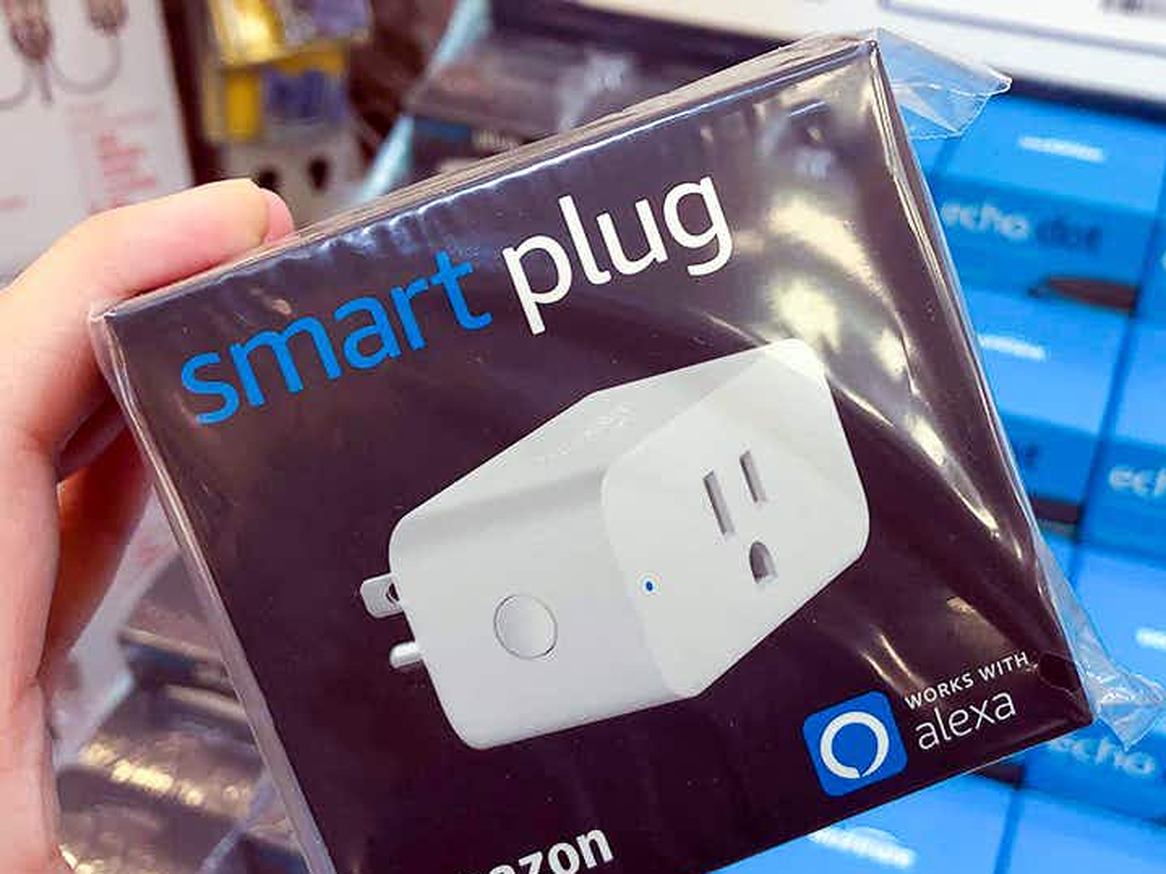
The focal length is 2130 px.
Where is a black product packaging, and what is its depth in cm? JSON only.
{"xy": [615, 505], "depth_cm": 24.1}
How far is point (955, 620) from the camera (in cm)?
24.9
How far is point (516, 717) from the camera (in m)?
0.247
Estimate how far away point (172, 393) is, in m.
0.236
